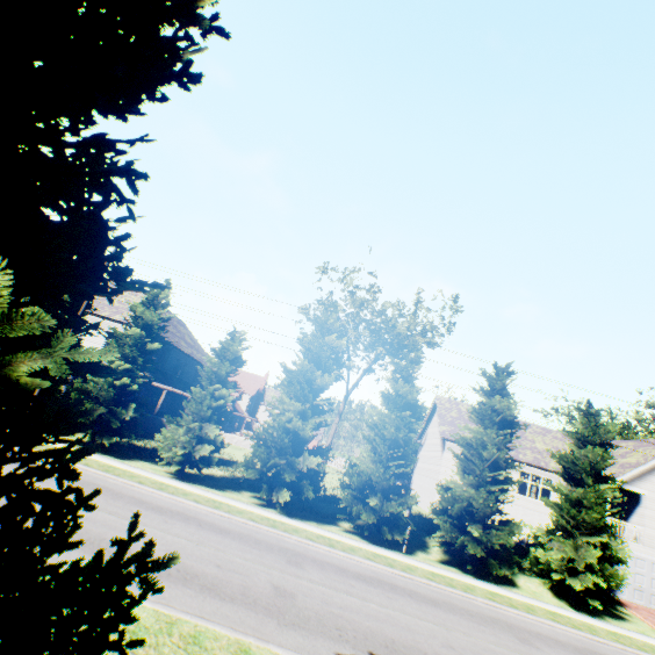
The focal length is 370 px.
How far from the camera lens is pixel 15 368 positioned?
5.83 feet

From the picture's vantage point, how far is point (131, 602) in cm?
347

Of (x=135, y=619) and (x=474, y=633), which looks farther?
(x=474, y=633)

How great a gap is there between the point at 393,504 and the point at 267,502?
273 inches

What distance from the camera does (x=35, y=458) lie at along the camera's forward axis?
2.63 metres

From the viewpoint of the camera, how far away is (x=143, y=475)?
1842 cm

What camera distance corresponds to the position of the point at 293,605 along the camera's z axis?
9.44m

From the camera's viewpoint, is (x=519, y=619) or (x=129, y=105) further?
(x=519, y=619)

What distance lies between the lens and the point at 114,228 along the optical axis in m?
3.60

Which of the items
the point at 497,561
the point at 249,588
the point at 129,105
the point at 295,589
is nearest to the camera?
the point at 129,105

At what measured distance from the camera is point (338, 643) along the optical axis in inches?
322

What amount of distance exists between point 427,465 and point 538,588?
1531 cm

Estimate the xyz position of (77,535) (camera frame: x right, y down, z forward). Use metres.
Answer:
(-6.48, 5.46, 9.84)

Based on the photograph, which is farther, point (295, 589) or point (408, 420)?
point (408, 420)

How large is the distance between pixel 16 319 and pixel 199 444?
21.6 meters

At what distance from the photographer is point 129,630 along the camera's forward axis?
21.3ft

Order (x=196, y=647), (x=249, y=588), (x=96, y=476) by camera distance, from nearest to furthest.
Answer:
1. (x=196, y=647)
2. (x=249, y=588)
3. (x=96, y=476)

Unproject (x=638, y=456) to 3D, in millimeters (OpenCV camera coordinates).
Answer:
(22701, 9521, 25927)

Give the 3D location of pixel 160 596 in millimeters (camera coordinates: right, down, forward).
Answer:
(-3595, 5867, 8106)

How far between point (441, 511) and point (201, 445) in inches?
548

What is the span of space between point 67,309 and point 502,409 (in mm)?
22462

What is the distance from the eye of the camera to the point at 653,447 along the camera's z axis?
26.4 meters

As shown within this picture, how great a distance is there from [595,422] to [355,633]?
19502 millimetres
